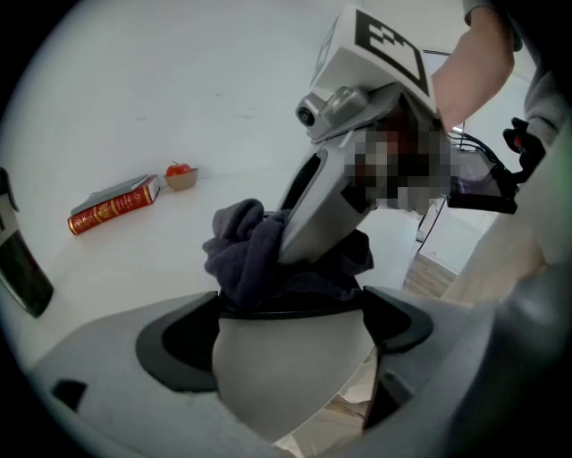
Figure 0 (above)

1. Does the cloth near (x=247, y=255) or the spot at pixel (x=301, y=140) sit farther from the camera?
The spot at pixel (x=301, y=140).
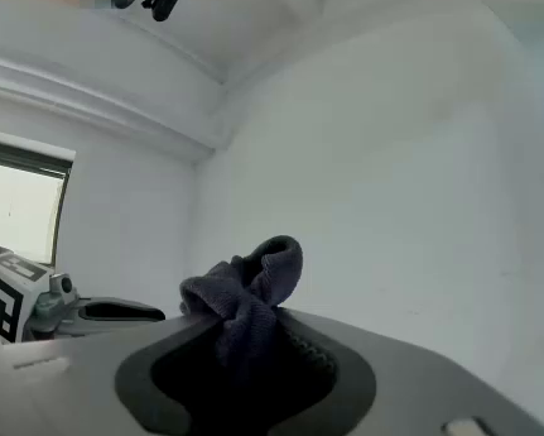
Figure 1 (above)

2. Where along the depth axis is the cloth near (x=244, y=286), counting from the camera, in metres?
0.102 metres.
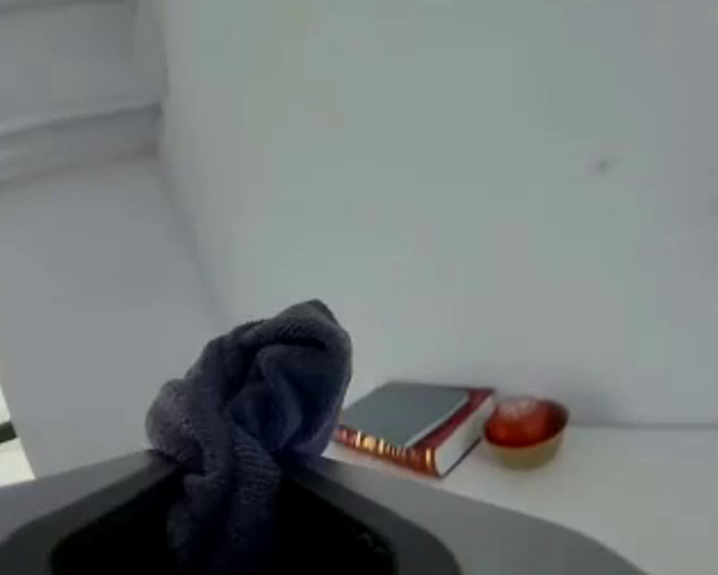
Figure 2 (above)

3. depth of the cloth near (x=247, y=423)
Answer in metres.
0.092 metres.
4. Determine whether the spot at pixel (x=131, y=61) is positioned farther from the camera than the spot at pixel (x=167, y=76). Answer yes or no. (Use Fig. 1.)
No.
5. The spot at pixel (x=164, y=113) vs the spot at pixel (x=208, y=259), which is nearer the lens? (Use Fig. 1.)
The spot at pixel (x=164, y=113).
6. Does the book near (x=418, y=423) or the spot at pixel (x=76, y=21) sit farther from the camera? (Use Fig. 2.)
The spot at pixel (x=76, y=21).
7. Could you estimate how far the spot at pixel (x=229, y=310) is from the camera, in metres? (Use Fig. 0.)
0.084 metres.
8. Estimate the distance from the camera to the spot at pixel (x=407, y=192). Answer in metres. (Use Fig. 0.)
0.100 metres.
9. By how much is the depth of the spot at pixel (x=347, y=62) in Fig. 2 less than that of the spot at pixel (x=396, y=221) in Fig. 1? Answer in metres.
0.150 metres.
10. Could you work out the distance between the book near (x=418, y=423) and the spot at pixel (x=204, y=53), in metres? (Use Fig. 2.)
1.166 metres.
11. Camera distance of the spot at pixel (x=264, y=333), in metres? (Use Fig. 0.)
0.082 metres.
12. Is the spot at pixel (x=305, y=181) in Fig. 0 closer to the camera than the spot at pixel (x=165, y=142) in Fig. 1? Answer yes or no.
Yes.
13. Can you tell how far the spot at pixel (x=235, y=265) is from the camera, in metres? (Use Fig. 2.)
1.245 metres.
